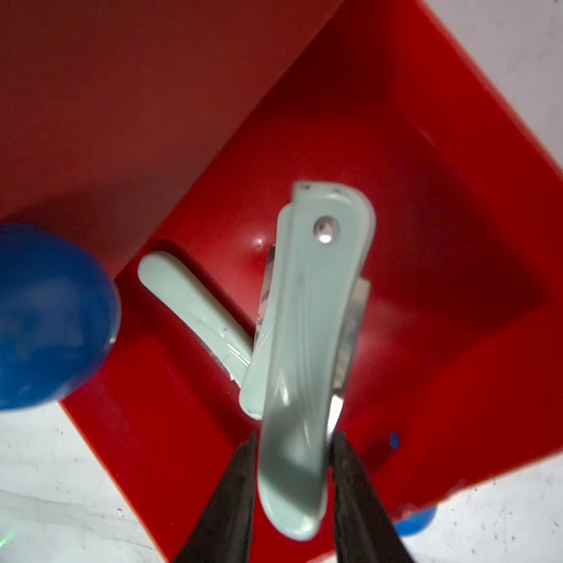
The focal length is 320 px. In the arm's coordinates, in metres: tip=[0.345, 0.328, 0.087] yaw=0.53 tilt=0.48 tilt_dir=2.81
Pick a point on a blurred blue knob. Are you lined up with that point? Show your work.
Blurred blue knob: pixel (8, 314)
Where the gripper would land: (296, 460)
Offset right in the picture ≈ -0.029 m
Offset up in the picture ≈ 0.049 m
Picture right, in the arm's axes = (cos(yaw), sin(yaw)) = (cos(0.53), sin(0.53)) = (0.863, 0.506)
Picture up, in the arm's axes = (-sin(yaw), cos(yaw)) = (-0.506, 0.863)
Move = offset right × picture right + offset up × picture up = -0.029 × (0.863, 0.506) + 0.049 × (-0.506, 0.863) = (-0.050, 0.028) m
Target = tip + move = (0.345, 0.328) + (-0.050, 0.028) = (0.295, 0.356) m
Distance to move = √((-0.050)² + 0.028²) = 0.057 m
Lined up (within 0.02 m)? 0.057 ≥ 0.02, so no
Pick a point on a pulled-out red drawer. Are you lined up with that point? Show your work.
Pulled-out red drawer: pixel (491, 269)
Where the gripper would land: (296, 460)
Offset right in the picture ≈ 0.062 m
Offset up in the picture ≈ 0.051 m
Picture right, in the arm's axes = (cos(yaw), sin(yaw)) = (cos(0.53), sin(0.53)) = (0.863, 0.506)
Picture up, in the arm's axes = (-sin(yaw), cos(yaw)) = (-0.506, 0.863)
Move = offset right × picture right + offset up × picture up = 0.062 × (0.863, 0.506) + 0.051 × (-0.506, 0.863) = (0.028, 0.075) m
Target = tip + move = (0.345, 0.328) + (0.028, 0.075) = (0.373, 0.403) m
Distance to move = √(0.028² + 0.075²) = 0.080 m
Lined up (within 0.02 m)? 0.080 ≥ 0.02, so no
